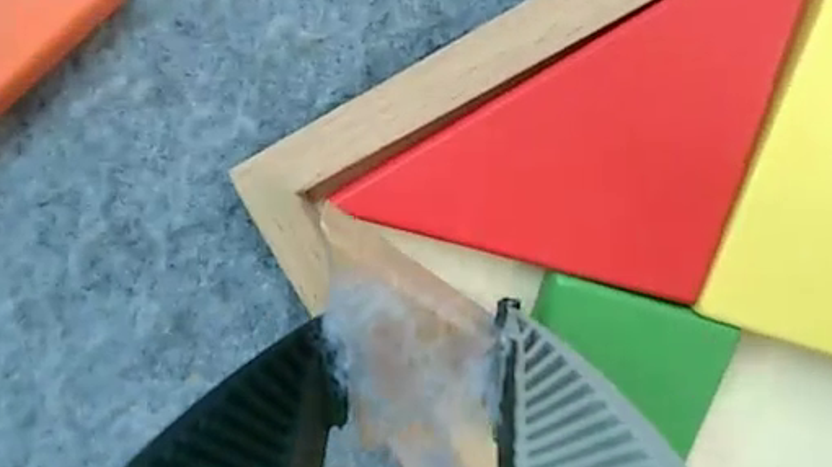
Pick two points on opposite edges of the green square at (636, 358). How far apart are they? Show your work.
Physical size ≈ 3.5 cm
Edges: (532, 312), (715, 394)
Apparent size = √((715 - 532)² + (394 - 312)²) = 201 px
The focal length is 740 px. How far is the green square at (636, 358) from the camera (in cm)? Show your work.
Distance = focal length · physical size / apparent size = 740 · 3.5 / 201 = 12.9 cm
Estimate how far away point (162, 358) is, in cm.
14.6
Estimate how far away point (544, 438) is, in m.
0.095
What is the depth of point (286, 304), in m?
0.143
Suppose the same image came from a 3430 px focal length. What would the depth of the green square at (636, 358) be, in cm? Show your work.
Distance = focal length · physical size / apparent size = 3430 · 3.5 / 201 = 59.7 cm
